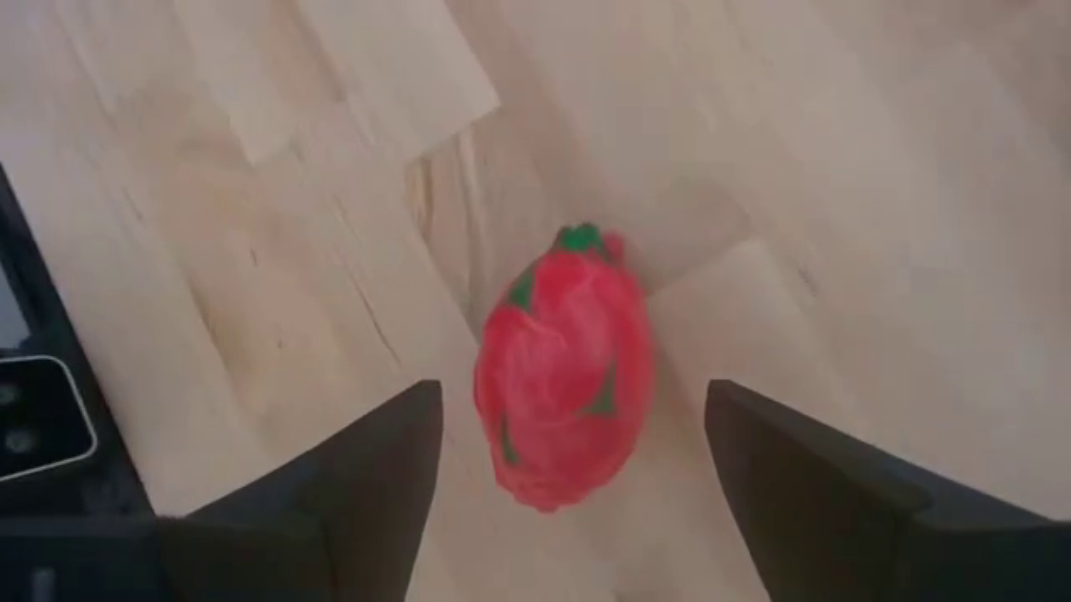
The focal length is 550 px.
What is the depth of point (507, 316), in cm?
12.5
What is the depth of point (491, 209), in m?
0.180
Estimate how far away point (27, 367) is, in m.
0.195
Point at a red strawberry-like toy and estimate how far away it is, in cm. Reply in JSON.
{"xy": [566, 362], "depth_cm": 11.8}
